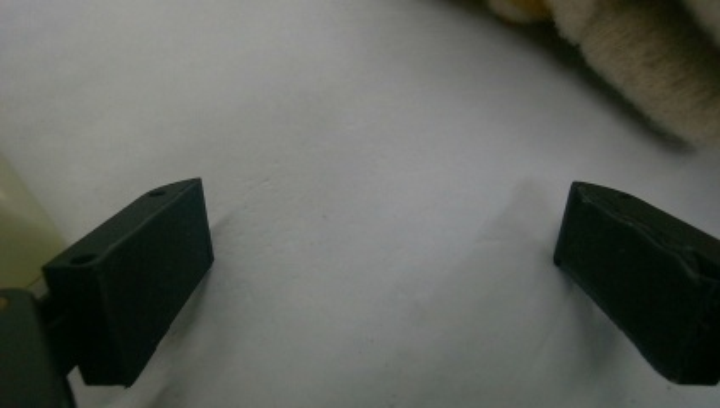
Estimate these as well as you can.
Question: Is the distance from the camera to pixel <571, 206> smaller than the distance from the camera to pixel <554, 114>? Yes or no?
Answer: yes

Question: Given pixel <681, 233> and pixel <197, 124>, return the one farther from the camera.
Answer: pixel <197, 124>

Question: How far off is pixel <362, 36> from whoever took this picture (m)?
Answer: 0.132 metres

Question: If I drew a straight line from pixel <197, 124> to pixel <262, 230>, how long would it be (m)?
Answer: 0.042 metres

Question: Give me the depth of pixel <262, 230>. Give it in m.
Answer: 0.101 metres

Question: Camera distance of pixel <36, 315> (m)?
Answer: 0.052 metres

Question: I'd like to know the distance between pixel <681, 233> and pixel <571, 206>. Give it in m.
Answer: 0.019 metres

